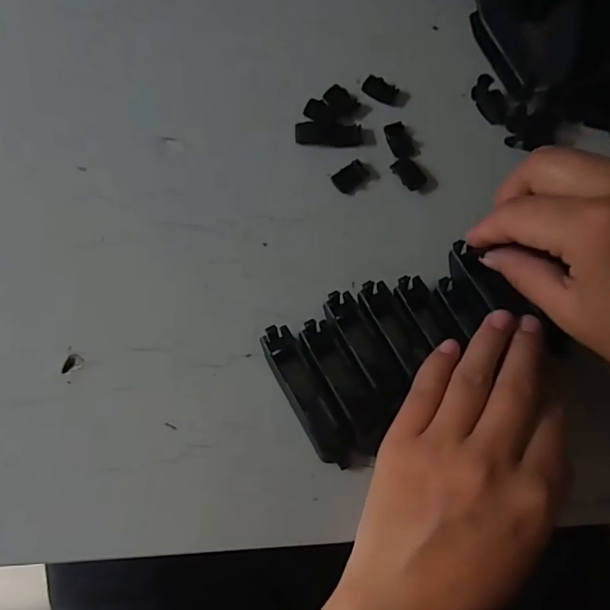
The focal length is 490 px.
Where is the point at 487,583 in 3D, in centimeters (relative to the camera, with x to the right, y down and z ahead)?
(7.4, 11.3, 19.6)

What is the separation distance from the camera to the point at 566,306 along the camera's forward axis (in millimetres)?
204

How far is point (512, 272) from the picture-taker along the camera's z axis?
22.8 cm

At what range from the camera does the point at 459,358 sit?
0.227 meters

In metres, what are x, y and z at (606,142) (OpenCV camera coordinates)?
(0.183, -0.099, 0.300)

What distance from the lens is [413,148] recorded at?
28.6 cm

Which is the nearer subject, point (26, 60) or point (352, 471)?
point (352, 471)

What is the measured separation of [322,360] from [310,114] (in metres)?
0.145

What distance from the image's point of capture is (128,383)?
24.3 centimetres

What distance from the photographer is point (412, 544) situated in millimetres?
203

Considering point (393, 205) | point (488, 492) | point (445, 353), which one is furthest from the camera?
point (393, 205)

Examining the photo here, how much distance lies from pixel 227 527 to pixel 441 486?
0.109m

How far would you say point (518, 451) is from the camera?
7.69 inches

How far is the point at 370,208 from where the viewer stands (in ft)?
0.917

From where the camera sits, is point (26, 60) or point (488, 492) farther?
point (26, 60)

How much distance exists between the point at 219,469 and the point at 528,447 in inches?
5.65

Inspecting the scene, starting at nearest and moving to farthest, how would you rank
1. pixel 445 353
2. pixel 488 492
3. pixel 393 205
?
pixel 488 492 < pixel 445 353 < pixel 393 205

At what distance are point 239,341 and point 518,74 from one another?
22.1 centimetres

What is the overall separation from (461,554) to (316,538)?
0.225 feet

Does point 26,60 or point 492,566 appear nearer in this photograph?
point 492,566

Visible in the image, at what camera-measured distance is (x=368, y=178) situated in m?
0.281

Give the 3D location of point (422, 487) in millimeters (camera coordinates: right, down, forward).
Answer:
(48, 75, 200)

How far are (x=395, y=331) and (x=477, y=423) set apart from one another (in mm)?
69
